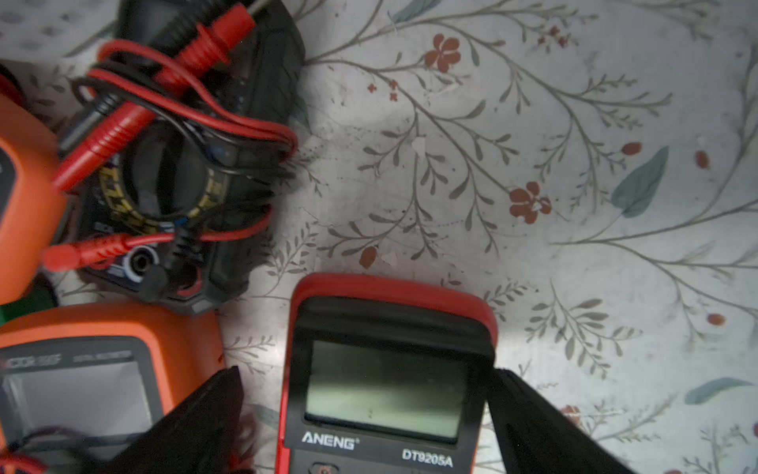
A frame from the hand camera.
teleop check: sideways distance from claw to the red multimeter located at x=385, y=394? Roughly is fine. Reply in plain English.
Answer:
Probably 6 mm right.
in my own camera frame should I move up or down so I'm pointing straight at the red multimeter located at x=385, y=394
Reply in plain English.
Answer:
Move the hand down.
